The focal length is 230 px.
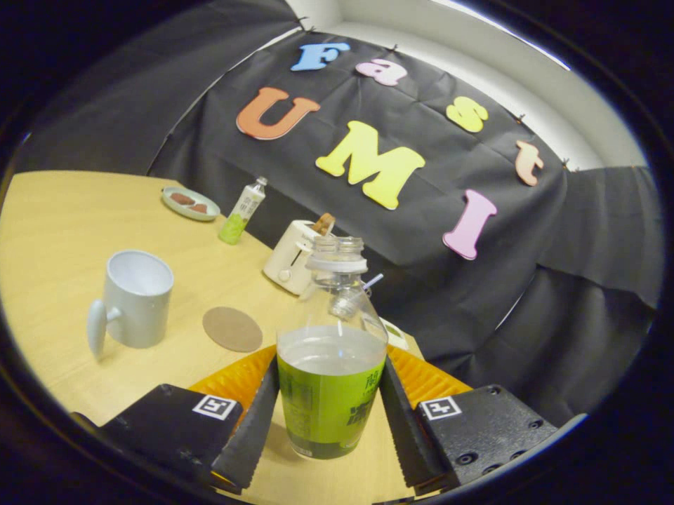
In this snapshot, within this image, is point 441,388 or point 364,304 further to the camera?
point 364,304

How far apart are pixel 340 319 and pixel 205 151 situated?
1.003m

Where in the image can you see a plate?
(191,204)

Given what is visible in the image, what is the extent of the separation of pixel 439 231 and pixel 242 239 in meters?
0.705

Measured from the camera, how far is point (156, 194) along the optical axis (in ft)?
1.870

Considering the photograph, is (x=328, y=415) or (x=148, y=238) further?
(x=148, y=238)

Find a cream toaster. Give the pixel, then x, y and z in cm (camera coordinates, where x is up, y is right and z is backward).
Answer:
(293, 264), at (-3.0, -10.0, -50.9)

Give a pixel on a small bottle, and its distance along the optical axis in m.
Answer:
(243, 210), 0.560 m

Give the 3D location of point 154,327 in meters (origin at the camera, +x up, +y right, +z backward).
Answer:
(-0.096, -0.207, -0.179)

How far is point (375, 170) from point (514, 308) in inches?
35.16

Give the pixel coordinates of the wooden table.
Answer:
[60, 225]

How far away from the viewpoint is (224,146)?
0.748 m

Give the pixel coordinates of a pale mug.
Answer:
[135, 298]

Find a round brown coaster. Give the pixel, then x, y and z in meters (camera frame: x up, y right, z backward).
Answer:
[231, 329], at (-0.140, -0.168, -0.313)

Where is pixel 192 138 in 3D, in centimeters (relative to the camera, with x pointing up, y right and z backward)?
(60.0, -64.9, -73.4)

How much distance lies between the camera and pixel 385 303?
2.730ft

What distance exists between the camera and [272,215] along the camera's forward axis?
0.791 m

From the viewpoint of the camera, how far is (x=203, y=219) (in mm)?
611

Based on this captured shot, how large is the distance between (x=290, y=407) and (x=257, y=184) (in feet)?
1.925

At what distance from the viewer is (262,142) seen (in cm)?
75.4

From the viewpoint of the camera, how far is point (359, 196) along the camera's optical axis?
79.1cm

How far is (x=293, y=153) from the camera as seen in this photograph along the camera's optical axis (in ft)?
2.516

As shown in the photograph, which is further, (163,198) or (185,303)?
(163,198)
